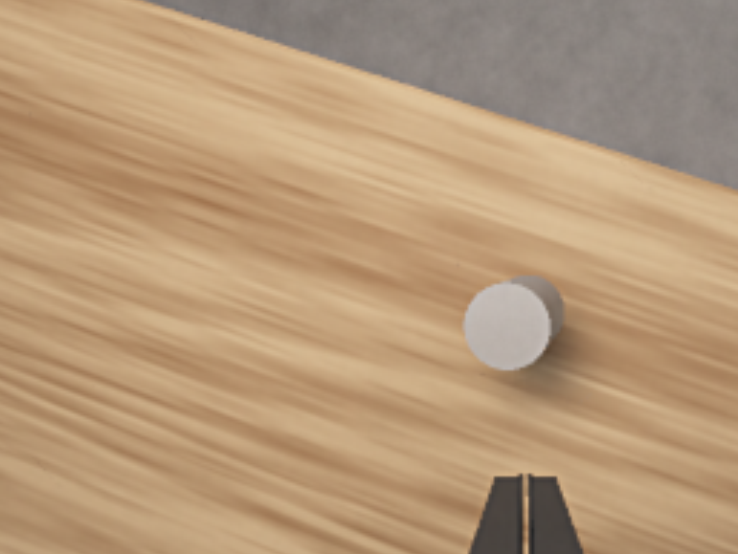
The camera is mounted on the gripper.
In terms of distance from the camera, does the cylinder at [515, 322] exceed point [219, 409]? Yes or no? no
Compare point [294, 35] with point [170, 302]: which one is closer to the camera? I'd say point [170, 302].
Which of these two is further from the camera: point [601, 308], point [70, 67]? Point [70, 67], it's more distant.
I'd like to know the distance between point [170, 302] and point [219, 409]. (in inches) About 1.7 inches, straight-line.
